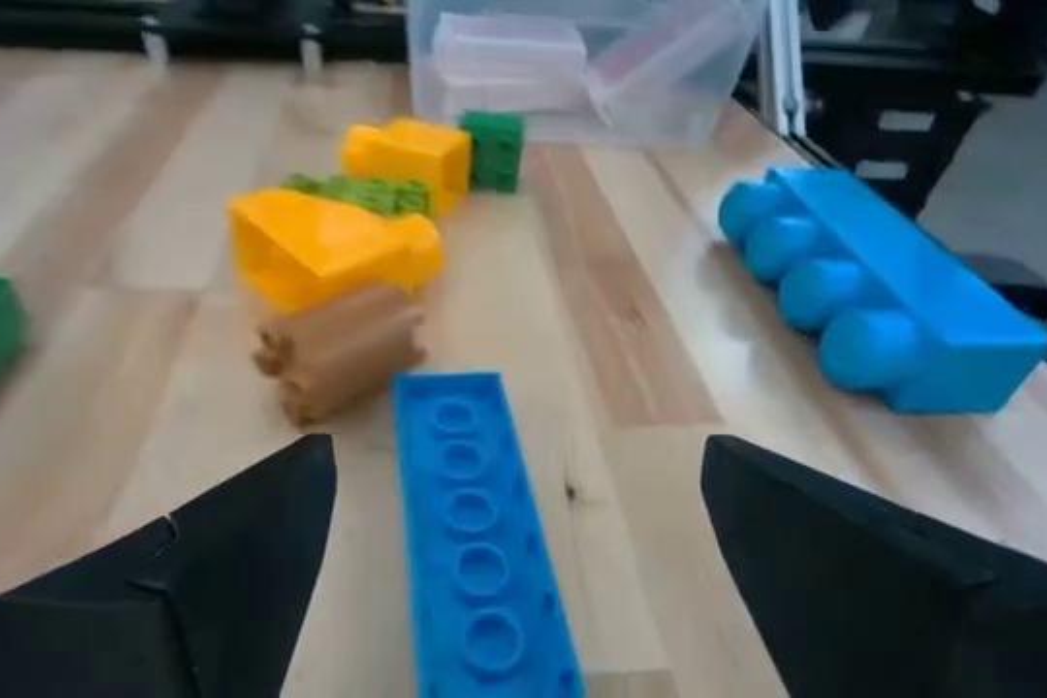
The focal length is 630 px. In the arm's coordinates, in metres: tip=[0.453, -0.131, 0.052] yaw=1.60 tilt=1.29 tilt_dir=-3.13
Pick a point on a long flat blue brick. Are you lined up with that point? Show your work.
Long flat blue brick: at (477, 534)
Spot straight below the gripper: (503, 609)
Offset right in the picture ≈ -0.005 m
Offset up in the picture ≈ 0.019 m
Picture right, in the arm's axes = (cos(yaw), sin(yaw)) = (cos(1.60), sin(1.60)) = (-0.029, 1.000)
Picture up, in the arm's axes = (-sin(yaw), cos(yaw)) = (-1.000, -0.029)
Move = offset right × picture right + offset up × picture up = -0.005 × (-0.029, 1.000) + 0.019 × (-1.000, -0.029) = (-0.019, -0.006) m
New position = tip + move = (0.453, -0.131) + (-0.019, -0.006) = (0.434, -0.137) m
Length of the move = √((-0.019)² + (-0.006)²) = 0.01992 m
Lined up (within 0.02 m)? 0.01992 < 0.02, so yes
